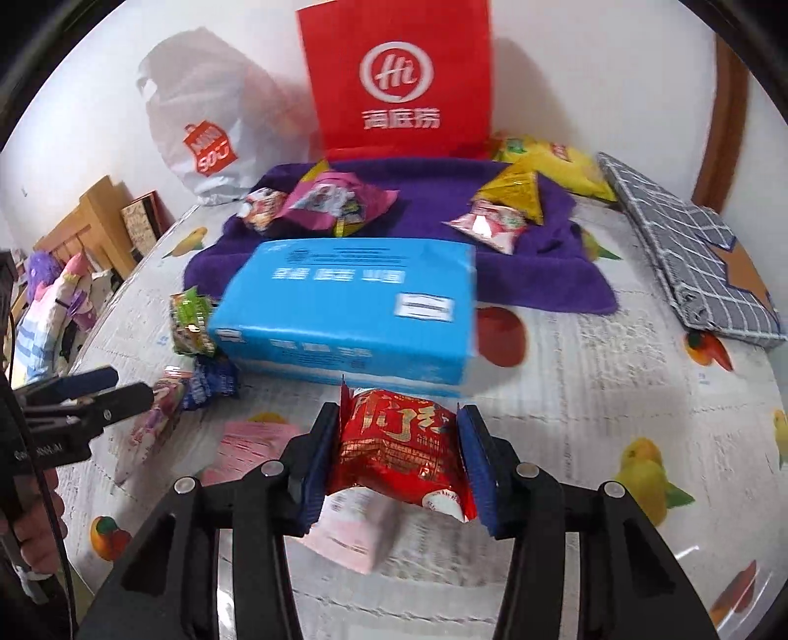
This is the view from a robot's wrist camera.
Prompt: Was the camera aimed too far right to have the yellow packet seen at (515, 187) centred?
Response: no

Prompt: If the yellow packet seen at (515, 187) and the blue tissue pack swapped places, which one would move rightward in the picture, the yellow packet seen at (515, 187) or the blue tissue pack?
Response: the blue tissue pack

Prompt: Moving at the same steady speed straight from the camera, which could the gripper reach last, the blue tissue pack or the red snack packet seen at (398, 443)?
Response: the blue tissue pack

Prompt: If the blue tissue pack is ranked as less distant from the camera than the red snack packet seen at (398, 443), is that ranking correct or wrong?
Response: wrong

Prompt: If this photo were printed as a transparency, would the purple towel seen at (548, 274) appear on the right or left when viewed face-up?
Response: right

